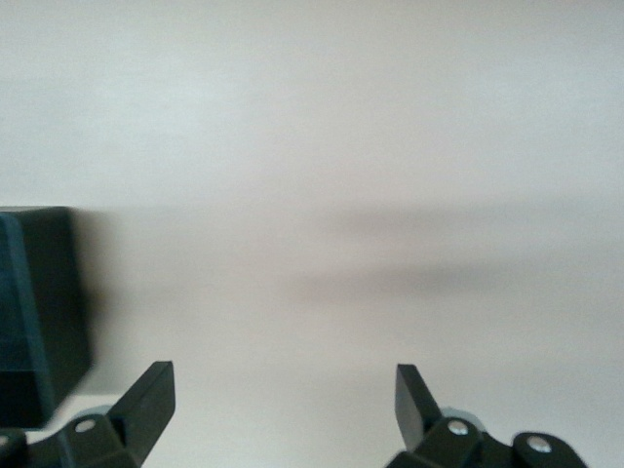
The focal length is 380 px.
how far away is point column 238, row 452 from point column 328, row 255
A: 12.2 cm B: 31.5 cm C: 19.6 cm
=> B
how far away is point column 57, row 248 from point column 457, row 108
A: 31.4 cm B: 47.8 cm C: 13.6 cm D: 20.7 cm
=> B
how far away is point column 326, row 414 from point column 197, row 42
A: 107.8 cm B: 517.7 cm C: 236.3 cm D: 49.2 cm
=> D
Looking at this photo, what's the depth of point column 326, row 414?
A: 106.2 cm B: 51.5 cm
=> B
